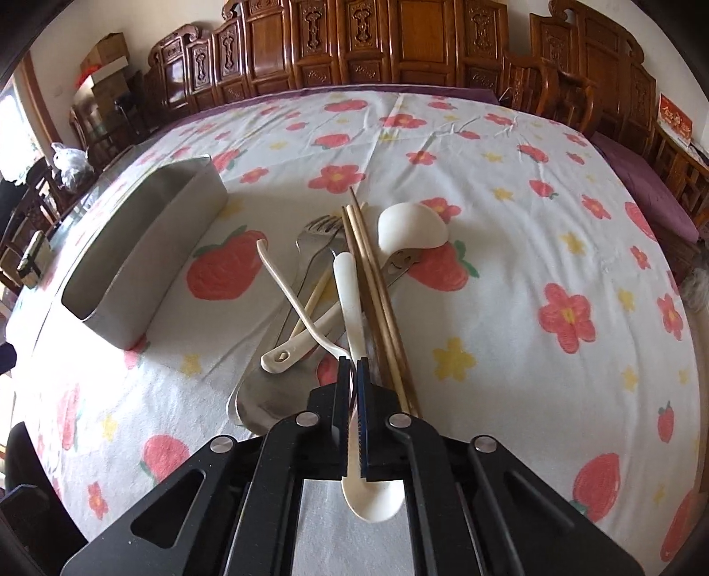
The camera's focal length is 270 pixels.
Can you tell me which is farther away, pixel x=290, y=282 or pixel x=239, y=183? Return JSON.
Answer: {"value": "pixel x=239, y=183"}
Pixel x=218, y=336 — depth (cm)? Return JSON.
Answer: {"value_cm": 17.2}
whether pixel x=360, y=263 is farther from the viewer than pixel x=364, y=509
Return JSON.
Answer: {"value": true}
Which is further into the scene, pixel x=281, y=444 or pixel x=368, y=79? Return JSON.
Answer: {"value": "pixel x=368, y=79"}
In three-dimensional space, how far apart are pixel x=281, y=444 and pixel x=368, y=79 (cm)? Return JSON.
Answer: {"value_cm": 124.4}
